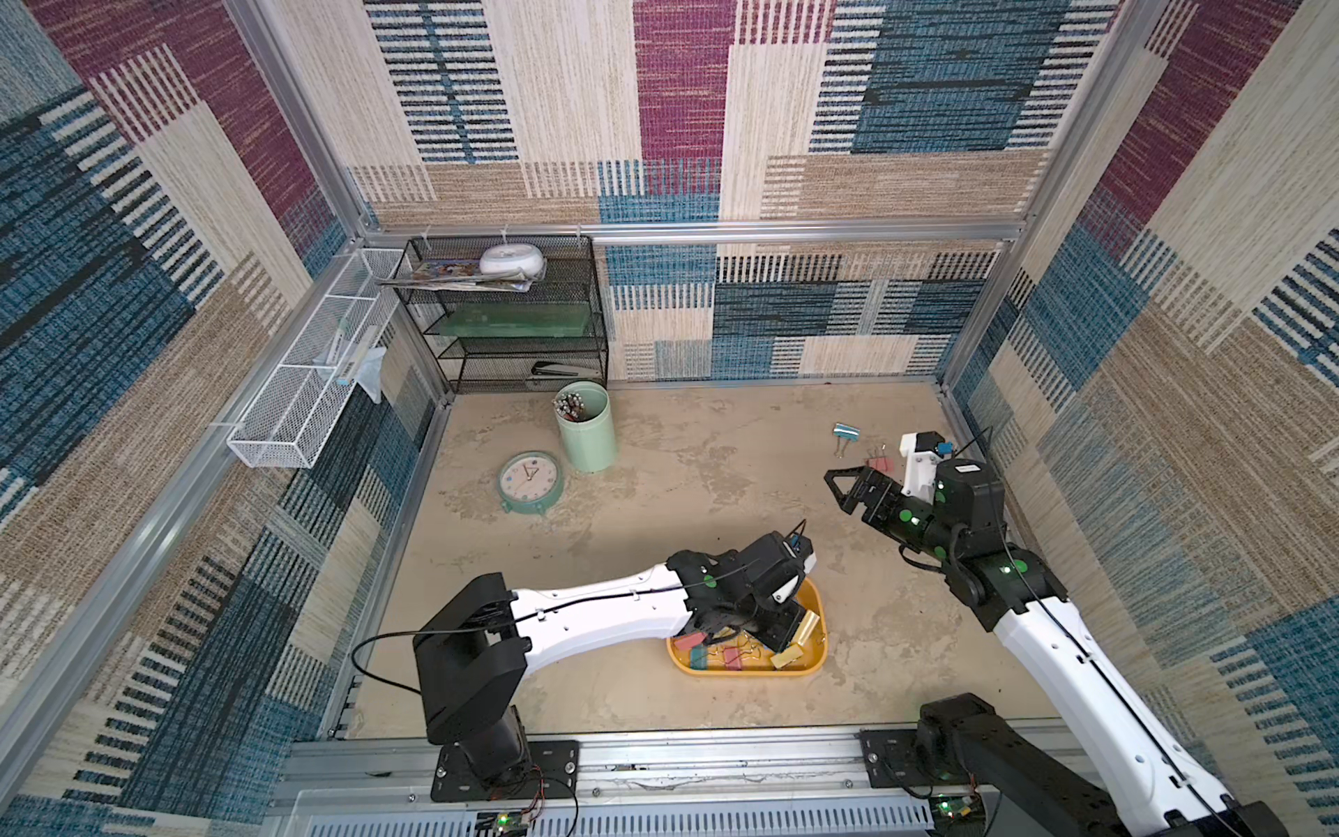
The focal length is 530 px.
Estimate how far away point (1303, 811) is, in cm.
57.5
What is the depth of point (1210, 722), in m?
0.674
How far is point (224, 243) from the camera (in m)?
0.673
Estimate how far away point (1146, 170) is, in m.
0.733
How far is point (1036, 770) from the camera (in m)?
0.546
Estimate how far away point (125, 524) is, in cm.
54.5
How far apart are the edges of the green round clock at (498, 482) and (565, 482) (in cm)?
12.9
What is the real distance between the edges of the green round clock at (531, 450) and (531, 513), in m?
0.130
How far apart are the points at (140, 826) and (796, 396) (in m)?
1.173
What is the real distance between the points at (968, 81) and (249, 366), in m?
1.102
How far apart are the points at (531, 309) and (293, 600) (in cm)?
64.6
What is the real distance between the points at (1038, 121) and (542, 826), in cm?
127.8
